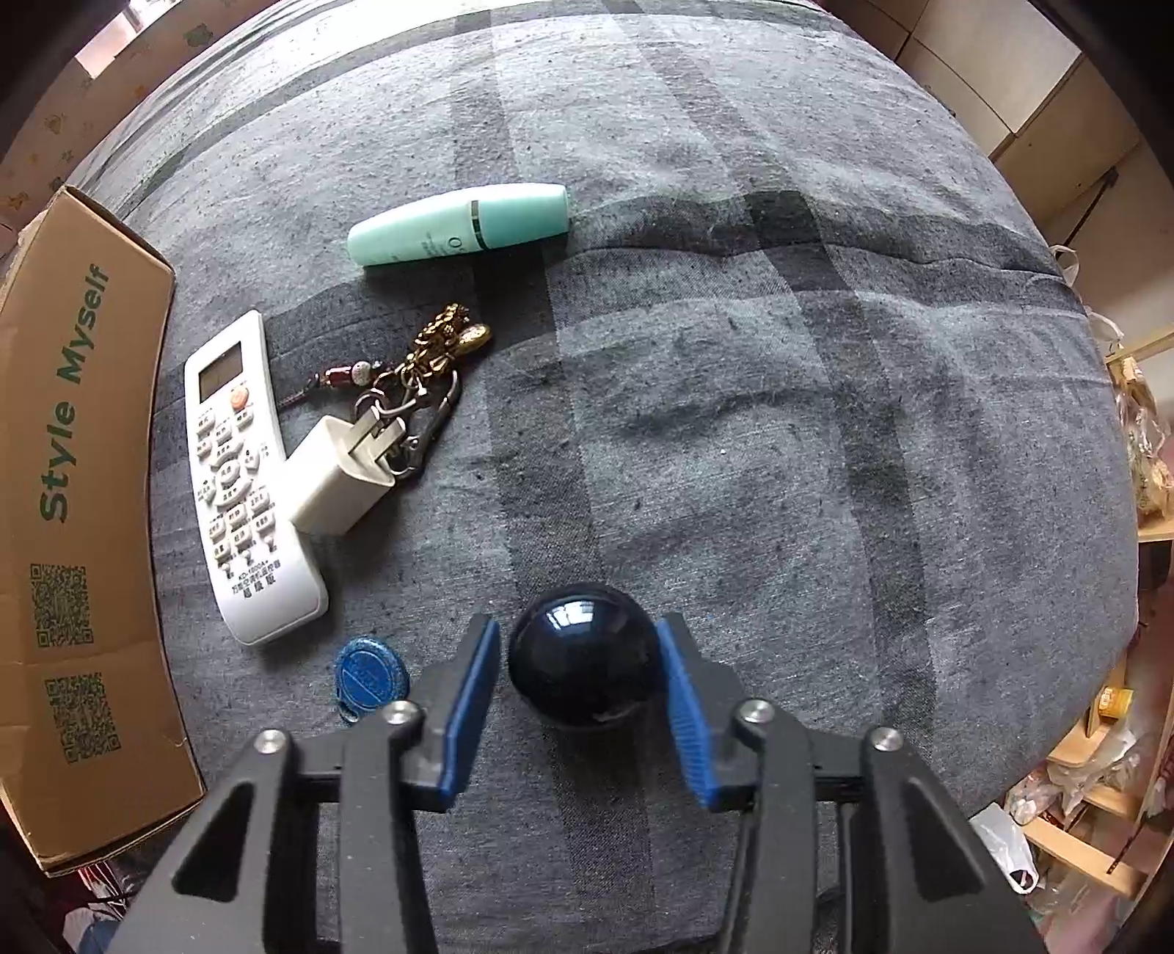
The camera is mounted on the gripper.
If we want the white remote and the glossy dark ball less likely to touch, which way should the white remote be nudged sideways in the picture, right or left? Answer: left
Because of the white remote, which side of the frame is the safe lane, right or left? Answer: right
